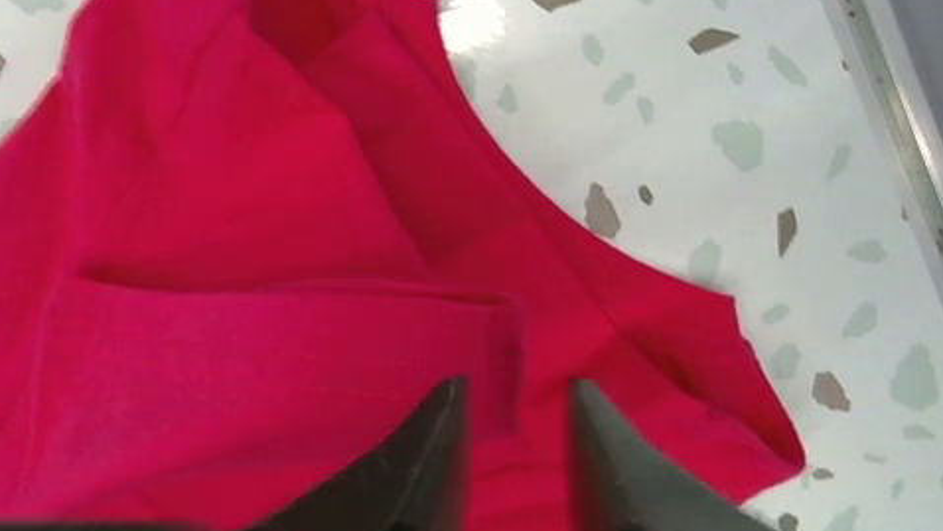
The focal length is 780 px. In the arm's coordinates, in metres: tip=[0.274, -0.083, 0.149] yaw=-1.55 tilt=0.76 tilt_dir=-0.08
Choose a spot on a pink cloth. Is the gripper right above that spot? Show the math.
Pink cloth: pixel (253, 227)
Where the gripper would land: (485, 315)
Gap right in the picture ≈ -0.077 m
Gap up in the picture ≈ 0.030 m
Picture right, in the arm's axes = (cos(yaw), sin(yaw)) = (cos(-1.55), sin(-1.55)) = (0.021, -1.000)
Picture up, in the arm's axes = (-sin(yaw), cos(yaw)) = (1.000, 0.021)
Move = gap right * picture right + gap up * picture up = -0.077 * (0.021, -1.000) + 0.030 * (1.000, 0.021) = (0.028, 0.078) m
Goal = tip + move = (0.274, -0.083) + (0.028, 0.078) = (0.302, -0.005) m
Length of the move = sqrt(0.028^2 + 0.078^2) = 0.083 m
Lined up (within 0.02 m)? 0.083 >= 0.02, so no
